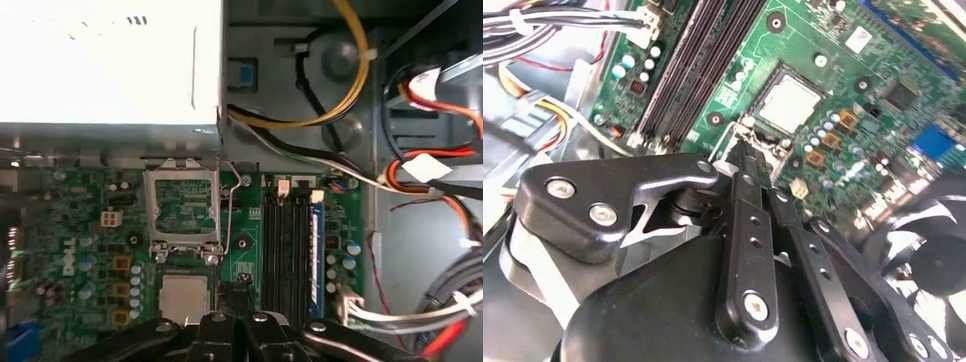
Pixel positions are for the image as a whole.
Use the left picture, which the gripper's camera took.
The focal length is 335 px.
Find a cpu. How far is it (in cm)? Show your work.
Position in the image: (181, 297)
Edges: (159, 297), (210, 297)
Span in the image = 210 - 159 = 51 px
Actual span ~ 3.4 cm
Depth = focal length * actual span / span in the image = 335 * 3.4 / 51 = 22.3 cm
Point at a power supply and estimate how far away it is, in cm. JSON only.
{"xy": [79, 42], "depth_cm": 9.4}
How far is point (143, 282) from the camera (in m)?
0.23
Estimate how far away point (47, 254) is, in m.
0.23
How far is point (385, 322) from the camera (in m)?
0.18
